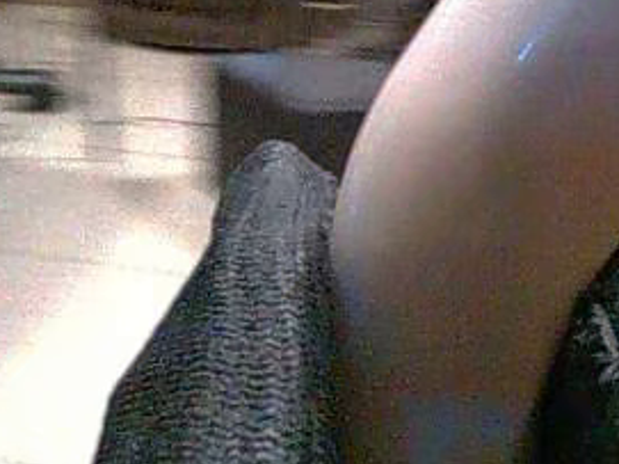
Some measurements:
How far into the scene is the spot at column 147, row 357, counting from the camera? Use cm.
Around 6.7 cm.

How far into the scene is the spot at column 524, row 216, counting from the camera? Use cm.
Around 6.6 cm.

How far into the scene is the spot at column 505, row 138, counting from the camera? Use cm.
Around 6.5 cm.

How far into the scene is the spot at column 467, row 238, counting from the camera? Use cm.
Around 6.8 cm.

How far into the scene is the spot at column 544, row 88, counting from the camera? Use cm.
Around 6.4 cm.

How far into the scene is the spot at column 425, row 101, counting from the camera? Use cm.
Around 6.9 cm.

